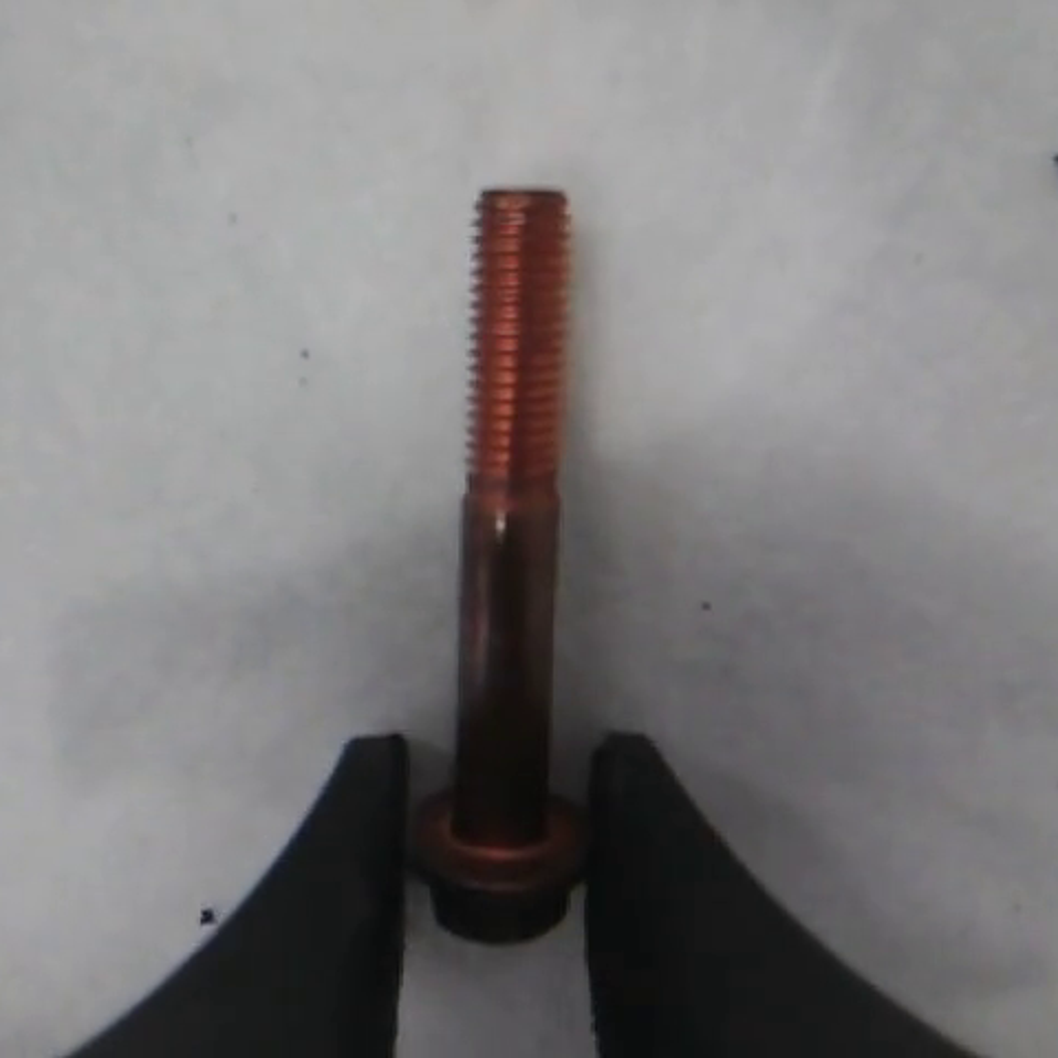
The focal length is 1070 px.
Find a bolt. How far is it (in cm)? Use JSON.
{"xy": [508, 510], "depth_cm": 9.9}
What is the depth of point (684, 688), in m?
0.121
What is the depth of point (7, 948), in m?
0.128
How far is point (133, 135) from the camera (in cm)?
10.4
